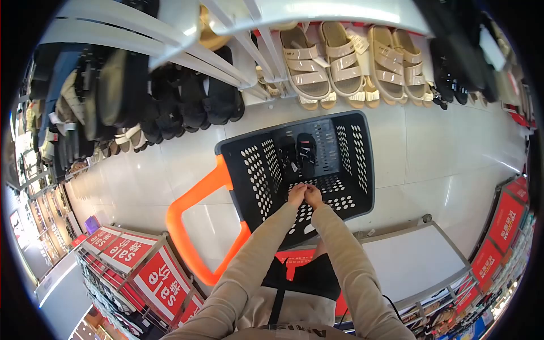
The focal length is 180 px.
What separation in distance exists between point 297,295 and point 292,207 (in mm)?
284

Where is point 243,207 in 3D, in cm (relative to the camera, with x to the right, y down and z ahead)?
(-9.5, 10.1, 50.9)

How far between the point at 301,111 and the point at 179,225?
0.920m

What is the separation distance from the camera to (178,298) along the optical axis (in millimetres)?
1188

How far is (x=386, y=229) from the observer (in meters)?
1.094

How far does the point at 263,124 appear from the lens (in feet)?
3.423

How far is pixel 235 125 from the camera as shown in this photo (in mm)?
1056

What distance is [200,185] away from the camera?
0.375 m

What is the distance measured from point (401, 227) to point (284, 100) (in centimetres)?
128.5

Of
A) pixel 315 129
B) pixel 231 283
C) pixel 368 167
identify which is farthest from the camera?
pixel 315 129

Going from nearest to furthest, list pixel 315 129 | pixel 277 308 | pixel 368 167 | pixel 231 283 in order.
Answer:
pixel 231 283, pixel 277 308, pixel 368 167, pixel 315 129

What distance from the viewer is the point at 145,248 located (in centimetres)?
111.4

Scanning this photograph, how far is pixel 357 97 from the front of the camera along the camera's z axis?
733mm

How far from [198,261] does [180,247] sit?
2.19 inches

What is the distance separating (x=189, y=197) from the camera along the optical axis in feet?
1.095

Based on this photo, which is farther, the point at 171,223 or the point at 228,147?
the point at 228,147

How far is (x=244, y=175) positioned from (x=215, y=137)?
2.273 ft

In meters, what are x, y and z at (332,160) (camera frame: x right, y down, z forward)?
(0.322, -0.072, 0.958)

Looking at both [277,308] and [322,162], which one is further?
[322,162]

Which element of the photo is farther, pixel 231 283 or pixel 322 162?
pixel 322 162

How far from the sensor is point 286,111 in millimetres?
1006

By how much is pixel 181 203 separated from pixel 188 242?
8.1 cm

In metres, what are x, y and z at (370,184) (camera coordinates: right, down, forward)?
(0.342, 0.041, 0.569)
